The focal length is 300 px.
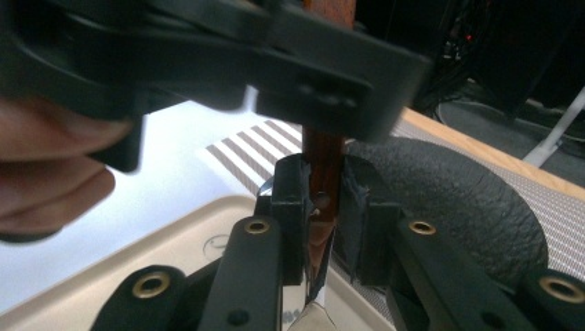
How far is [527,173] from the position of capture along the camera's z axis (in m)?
0.39

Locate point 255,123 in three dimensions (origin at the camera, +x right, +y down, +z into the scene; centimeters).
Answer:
(-5.0, -5.8, 41.5)

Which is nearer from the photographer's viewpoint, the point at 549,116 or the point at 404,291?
the point at 404,291

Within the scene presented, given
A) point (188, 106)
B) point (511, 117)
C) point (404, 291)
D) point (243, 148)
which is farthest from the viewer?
point (511, 117)

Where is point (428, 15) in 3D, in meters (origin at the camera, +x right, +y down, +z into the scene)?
(0.570, -0.624, 1.244)

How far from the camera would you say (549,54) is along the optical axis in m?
1.21

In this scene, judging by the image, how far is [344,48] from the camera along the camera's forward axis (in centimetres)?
6.2

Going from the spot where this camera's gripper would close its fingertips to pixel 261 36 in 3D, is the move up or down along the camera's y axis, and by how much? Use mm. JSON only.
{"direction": "up", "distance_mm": 28}

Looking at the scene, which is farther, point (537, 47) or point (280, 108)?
point (537, 47)

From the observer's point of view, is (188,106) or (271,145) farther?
(188,106)

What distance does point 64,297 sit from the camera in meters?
0.22

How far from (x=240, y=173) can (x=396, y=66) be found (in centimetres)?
29.5

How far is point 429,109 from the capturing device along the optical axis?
1690 millimetres

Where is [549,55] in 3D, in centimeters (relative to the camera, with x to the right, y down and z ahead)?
(104.9, -44.5, 121.2)

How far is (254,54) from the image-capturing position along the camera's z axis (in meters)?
0.05

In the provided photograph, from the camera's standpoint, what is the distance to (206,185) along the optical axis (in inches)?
12.67

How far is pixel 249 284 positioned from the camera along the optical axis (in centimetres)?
6.3

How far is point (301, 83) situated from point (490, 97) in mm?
2011

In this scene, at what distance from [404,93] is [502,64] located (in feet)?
6.06

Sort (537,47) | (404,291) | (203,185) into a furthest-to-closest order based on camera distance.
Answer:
(537,47)
(203,185)
(404,291)

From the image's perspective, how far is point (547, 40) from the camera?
1.23 m

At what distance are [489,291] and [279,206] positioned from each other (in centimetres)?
5.2

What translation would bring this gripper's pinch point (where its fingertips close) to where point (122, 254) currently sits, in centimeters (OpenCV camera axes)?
(-14.8, 6.7, 13.2)

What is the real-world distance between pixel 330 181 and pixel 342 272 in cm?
16.8

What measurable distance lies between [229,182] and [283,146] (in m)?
0.09

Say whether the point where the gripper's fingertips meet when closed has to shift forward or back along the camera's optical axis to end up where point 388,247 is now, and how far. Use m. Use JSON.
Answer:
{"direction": "back", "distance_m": 0.024}

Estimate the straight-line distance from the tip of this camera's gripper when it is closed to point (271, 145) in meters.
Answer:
0.27
